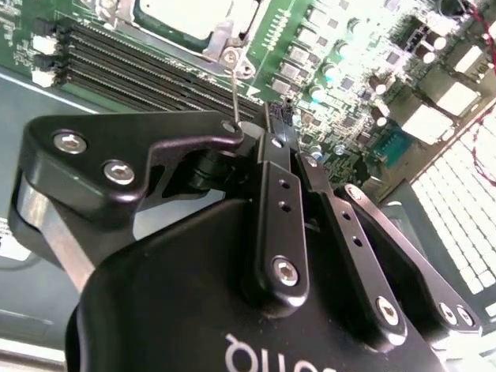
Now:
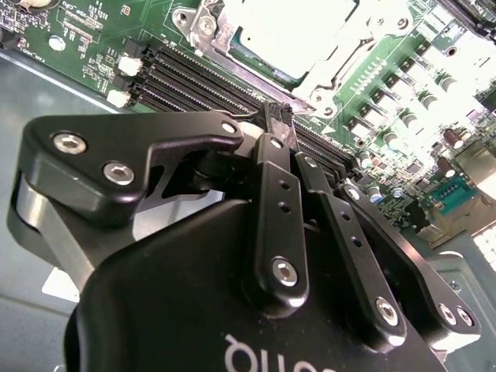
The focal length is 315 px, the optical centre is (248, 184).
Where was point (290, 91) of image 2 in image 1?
[201, 53]
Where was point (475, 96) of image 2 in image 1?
[390, 38]
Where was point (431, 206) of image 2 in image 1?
[378, 161]
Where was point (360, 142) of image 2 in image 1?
[287, 100]
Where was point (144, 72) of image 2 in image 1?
[60, 50]
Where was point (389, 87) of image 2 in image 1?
[296, 37]
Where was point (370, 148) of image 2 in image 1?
[299, 105]
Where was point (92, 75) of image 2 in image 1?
[23, 61]
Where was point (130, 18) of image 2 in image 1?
[42, 1]
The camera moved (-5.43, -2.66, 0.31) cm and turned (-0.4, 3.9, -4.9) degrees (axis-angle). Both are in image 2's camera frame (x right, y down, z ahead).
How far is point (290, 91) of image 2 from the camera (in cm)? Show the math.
Match in image 1: (201, 53)
Lens distortion: small
Corrected for the turn = (201, 53) rotated by (0.4, -3.9, 4.9) degrees = (190, 44)
Parallax in x = 190 - 290 = -100 px
Pixels from centre = 190 - 248 = -58 px
Depth = (focal length * move right - pixels from centre * move ahead) / parallax = (315 * (-5.43) - (-58) * 0.31) / (-100) = (-1710.45 - (-17.98)) / (-100) = -1692.47 / (-100) = 16.9 cm
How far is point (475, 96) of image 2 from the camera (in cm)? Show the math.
Match in image 1: (390, 38)
Lens distortion: small
Corrected for the turn = (390, 38) rotated by (0.4, -3.9, 4.9) degrees = (377, 51)
Parallax in x = 377 - 475 = -98 px
Pixels from centre = 377 - 248 = 129 px
Depth = (focal length * move right - pixels from centre * move ahead) / parallax = (315 * (-5.43) - 129 * 0.31) / (-98) = (-1710.45 - 39.99) / (-98) = -1750.44 / (-98) = 17.9 cm
